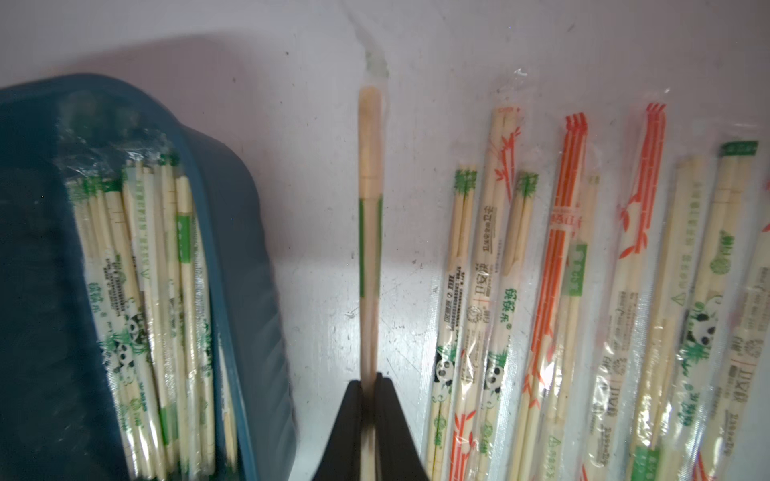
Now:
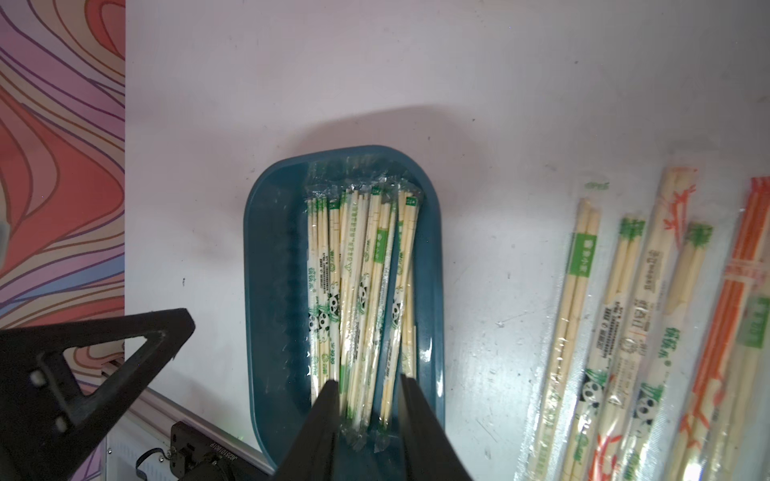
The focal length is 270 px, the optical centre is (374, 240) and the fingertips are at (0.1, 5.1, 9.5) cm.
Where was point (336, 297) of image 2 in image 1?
[135, 318]
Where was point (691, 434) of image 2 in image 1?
[532, 394]
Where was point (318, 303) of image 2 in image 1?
[112, 331]
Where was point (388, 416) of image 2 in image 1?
[234, 456]
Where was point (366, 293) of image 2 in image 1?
[174, 307]
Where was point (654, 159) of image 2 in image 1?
[483, 98]
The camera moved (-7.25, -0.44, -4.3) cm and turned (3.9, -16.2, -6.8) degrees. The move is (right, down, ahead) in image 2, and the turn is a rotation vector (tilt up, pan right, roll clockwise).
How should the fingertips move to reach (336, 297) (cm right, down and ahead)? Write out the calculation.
Match in image 1: (135, 318)
Lens distortion: small
Without the rotation = (135, 318) rotated by (-3.9, 16.2, 6.8) degrees = (237, 302)
Shift in x = 237 − 336 = -99 px
Pixels from centre = 237 − 374 = -137 px
Depth = (focal length × move right − pixels from centre × move ahead) ÷ shift = (270 × (-7.25) − (-137) × (-4.3)) ÷ (-99) = (-1957.5 − 589.1) ÷ (-99) = -2546.6 ÷ (-99) = 25.7 cm
Right of the camera ≈ -3.6 cm
Down from the camera ≈ 5.1 cm
From the fingertips = (right, down, depth) − fingertips = (-3.6, 5.1, 25.7) − (0.1, 5.1, 9.5) = (-3.7, 0.0, 16.2) cm
Between the fingers? no
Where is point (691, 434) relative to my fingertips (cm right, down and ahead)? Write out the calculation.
Match in image 1: (532, 394)
Lens distortion: small
Without the rotation = (532, 394) rotated by (-3.9, 16.2, 6.8) degrees = (642, 491)
Shift in y = 491 − 434 = 57 px
Pixels from centre = 491 − 240 = 251 px
Depth = (focal length × move down − pixels from centre × move ahead) ÷ shift = (270 × (-0.44) − 251 × (-4.3)) ÷ 57 = (-118.8 − (-1079.3)) ÷ 57 = 960.5 ÷ 57 = 16.9 cm
Right of the camera ≈ 19.9 cm
Down from the camera ≈ 11.4 cm
From the fingertips = (right, down, depth) − fingertips = (19.9, 11.4, 16.9) − (0.1, 5.1, 9.5) = (19.8, 6.3, 7.4) cm
Between the fingers? no
